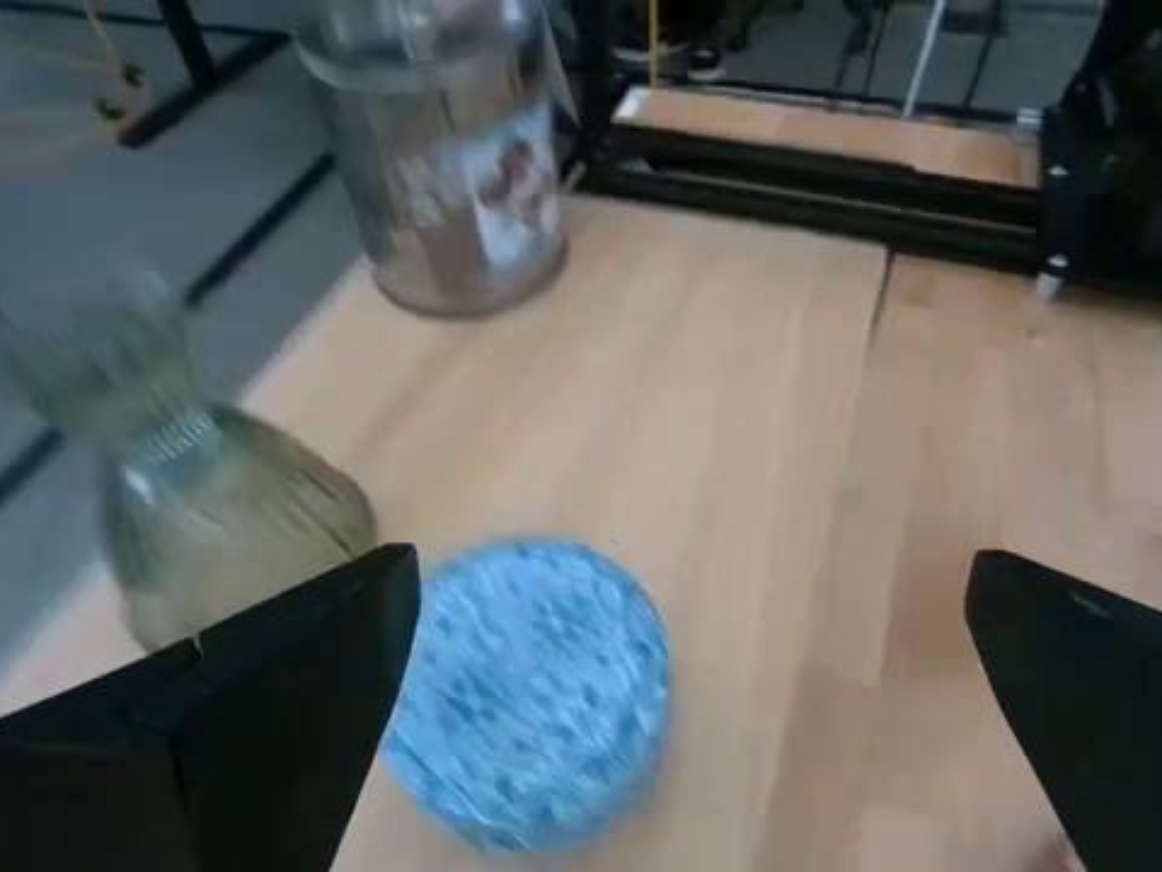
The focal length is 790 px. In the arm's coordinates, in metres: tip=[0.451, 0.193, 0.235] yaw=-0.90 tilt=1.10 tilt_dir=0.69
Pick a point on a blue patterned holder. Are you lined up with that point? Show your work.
Blue patterned holder: pixel (531, 710)
Where the gripper would land, going straight down: (679, 804)
Error right in the image ≈ -0.028 m
Error up in the image ≈ 0.005 m
Image right, in the arm's axes = (cos(yaw), sin(yaw)) = (cos(-0.90), sin(-0.90)) = (0.622, -0.783)
Image up, in the arm's axes = (-sin(yaw), cos(yaw)) = (0.783, 0.622)
Move = error right * image right + error up * image up = -0.028 * (0.622, -0.783) + 0.005 * (0.783, 0.622) = (-0.014, 0.025) m
Target = tip + move = (0.451, 0.193) + (-0.014, 0.025) = (0.437, 0.218) m
Distance to move = sqrt((-0.014)^2 + 0.025^2) = 0.029 m
Lined up (within 0.02 m)? 0.029 >= 0.02, so no
